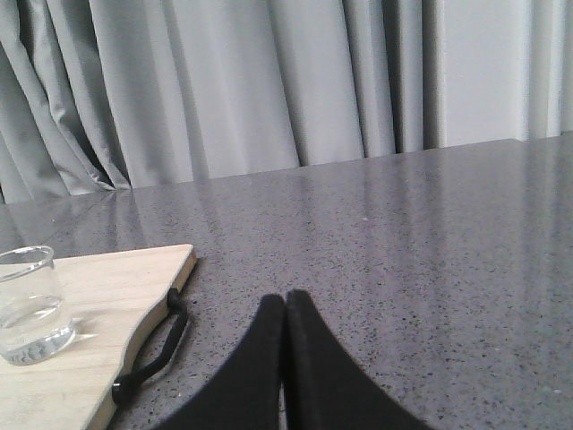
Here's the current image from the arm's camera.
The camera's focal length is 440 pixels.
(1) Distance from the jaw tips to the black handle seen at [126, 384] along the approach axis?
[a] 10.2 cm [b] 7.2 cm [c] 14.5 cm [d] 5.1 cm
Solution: [a] 10.2 cm
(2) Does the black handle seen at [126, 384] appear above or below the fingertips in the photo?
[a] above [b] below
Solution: [b] below
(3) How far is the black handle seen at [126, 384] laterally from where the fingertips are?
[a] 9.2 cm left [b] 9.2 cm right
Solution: [a] 9.2 cm left
